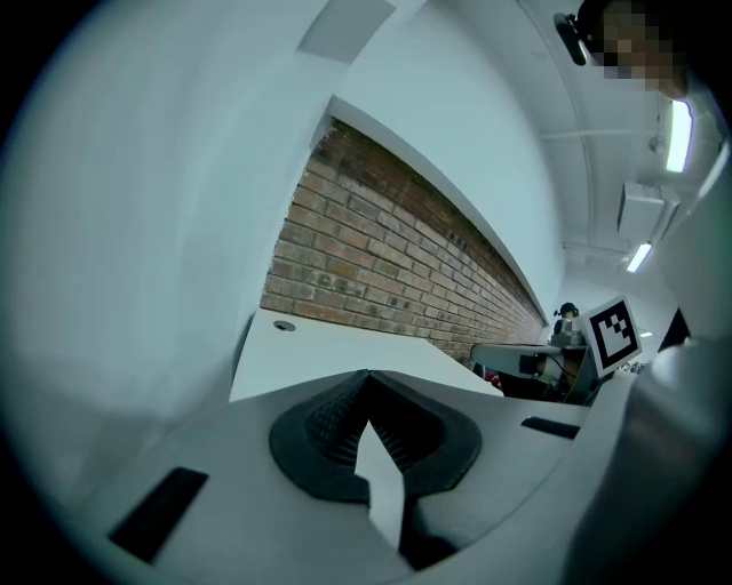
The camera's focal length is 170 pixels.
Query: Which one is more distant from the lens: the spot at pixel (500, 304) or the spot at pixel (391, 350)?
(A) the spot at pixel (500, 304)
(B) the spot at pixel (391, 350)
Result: A
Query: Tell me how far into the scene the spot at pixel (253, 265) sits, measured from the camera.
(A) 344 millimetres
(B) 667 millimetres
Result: A
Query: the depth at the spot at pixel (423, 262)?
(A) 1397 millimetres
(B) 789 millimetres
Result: B
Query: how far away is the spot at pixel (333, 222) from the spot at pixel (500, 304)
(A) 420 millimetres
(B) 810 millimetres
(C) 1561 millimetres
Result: C
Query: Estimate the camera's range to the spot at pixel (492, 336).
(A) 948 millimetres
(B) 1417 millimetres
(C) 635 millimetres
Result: B
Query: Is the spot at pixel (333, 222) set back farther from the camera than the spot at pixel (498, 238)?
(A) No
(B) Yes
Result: A
